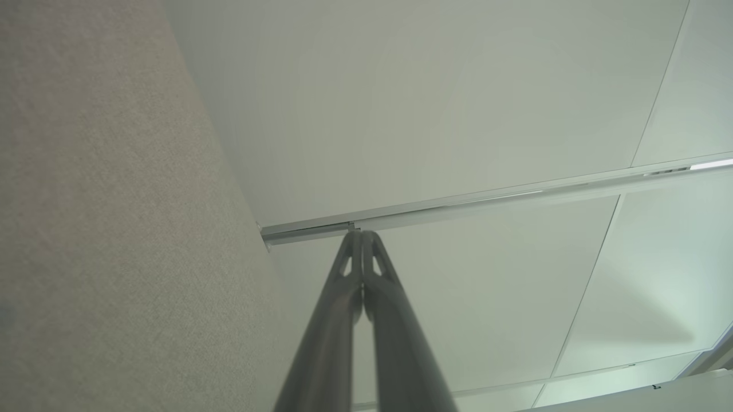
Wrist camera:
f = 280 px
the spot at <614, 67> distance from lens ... 53.3 cm
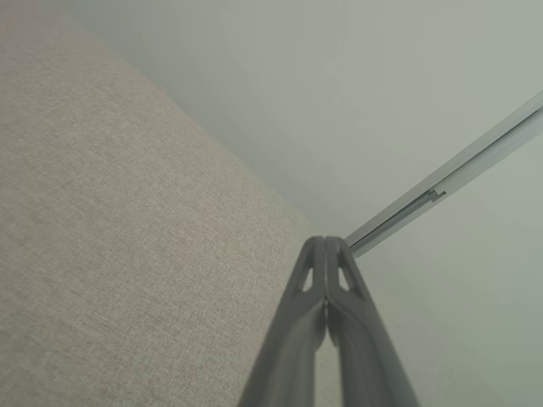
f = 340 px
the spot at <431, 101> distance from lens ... 59.9 cm
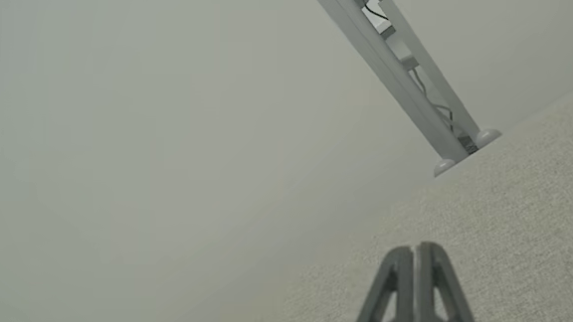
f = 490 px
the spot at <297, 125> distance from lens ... 71.1 cm
